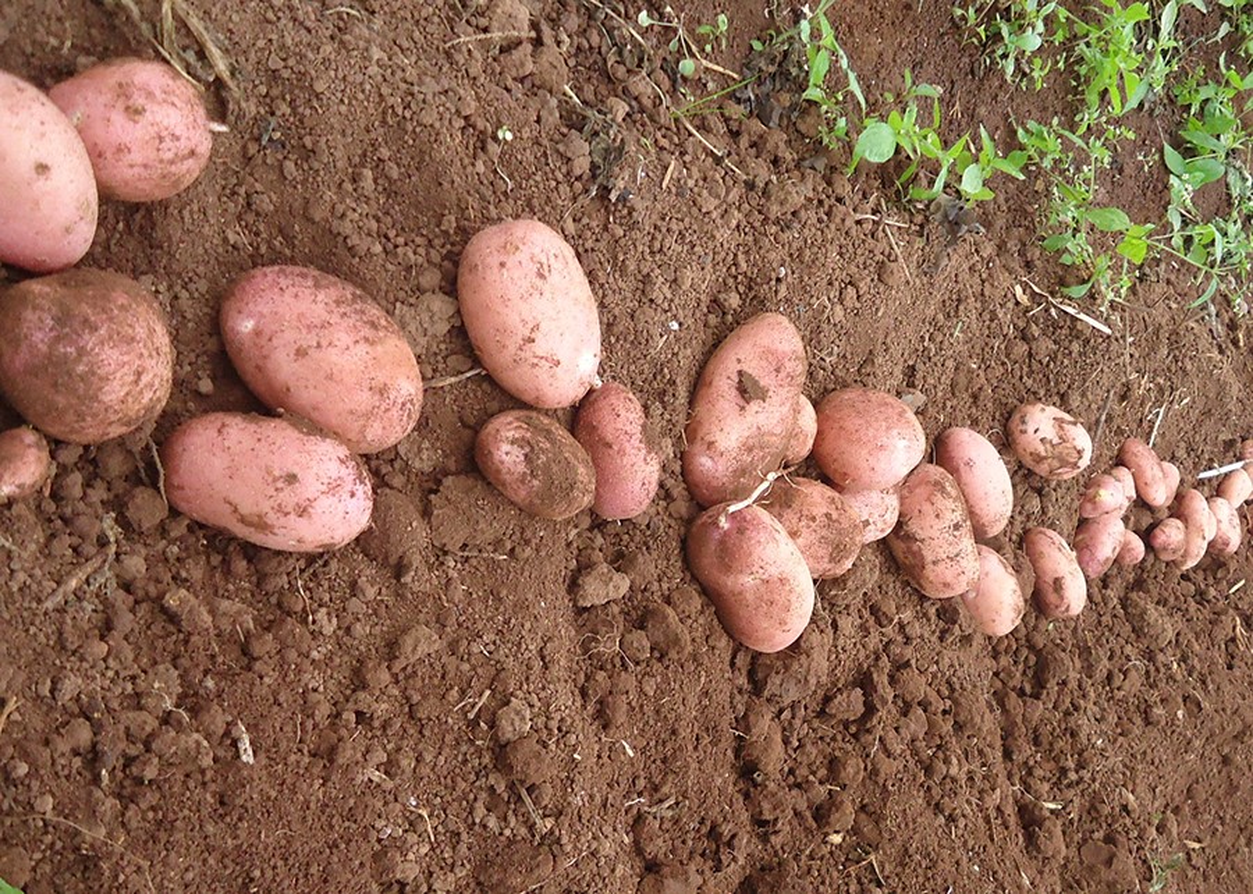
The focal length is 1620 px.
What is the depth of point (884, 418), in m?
0.980
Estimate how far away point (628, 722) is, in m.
0.893
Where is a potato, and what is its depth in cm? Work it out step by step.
Position in the image: (268, 482)
Edges: (162, 451), (371, 510)
Size in pixels = √((371 − 162)² + (510 − 451)²) = 217 px
Actual size ≈ 10.3 cm
Depth = focal length × actual size ÷ size in pixels = 1620 × 10.3 ÷ 217 = 76.9 cm
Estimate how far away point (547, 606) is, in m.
0.873
